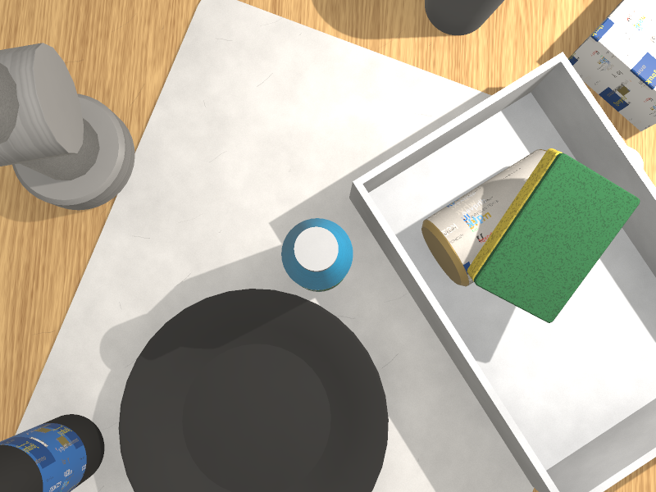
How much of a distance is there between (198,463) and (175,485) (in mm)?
25

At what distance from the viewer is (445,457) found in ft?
1.737

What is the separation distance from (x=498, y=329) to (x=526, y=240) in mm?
117

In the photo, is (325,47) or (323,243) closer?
(323,243)

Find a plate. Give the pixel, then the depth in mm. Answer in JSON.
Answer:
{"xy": [253, 401], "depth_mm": 529}

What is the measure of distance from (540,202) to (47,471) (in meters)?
0.401

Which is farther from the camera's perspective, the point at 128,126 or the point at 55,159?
the point at 128,126

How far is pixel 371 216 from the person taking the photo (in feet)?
1.604

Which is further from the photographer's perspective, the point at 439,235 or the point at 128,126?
the point at 128,126

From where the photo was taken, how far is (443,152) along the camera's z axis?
55.1cm

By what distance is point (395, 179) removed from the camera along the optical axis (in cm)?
54.9

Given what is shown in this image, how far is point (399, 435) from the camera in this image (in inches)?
20.90

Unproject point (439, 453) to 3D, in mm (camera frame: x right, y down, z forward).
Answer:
(98, 182, 530)

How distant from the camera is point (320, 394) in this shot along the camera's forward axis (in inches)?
20.87

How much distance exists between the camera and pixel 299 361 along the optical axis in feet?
1.748

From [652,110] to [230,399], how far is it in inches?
17.51

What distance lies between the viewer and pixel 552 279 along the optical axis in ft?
1.514

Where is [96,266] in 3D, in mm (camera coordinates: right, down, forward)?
(-209, 19, 544)
